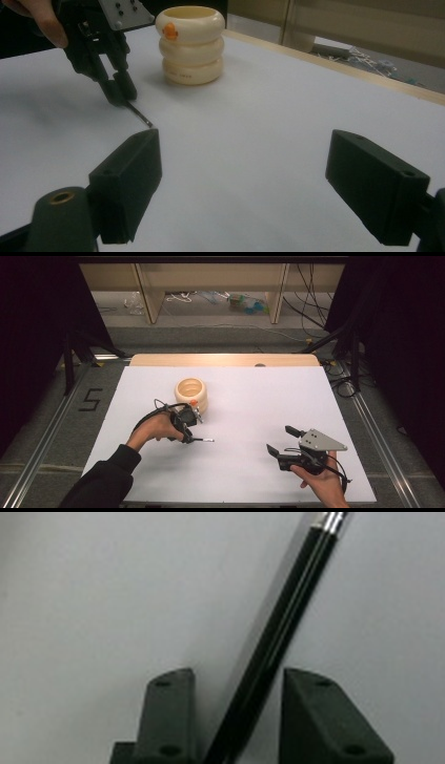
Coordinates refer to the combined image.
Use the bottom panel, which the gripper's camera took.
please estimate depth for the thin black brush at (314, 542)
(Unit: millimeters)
110 millimeters
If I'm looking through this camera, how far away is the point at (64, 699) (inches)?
4.3 inches
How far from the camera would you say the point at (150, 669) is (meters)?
0.109 meters
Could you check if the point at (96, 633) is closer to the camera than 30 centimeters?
yes
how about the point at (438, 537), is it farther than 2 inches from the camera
yes
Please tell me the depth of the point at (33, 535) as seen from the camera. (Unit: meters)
0.108 meters
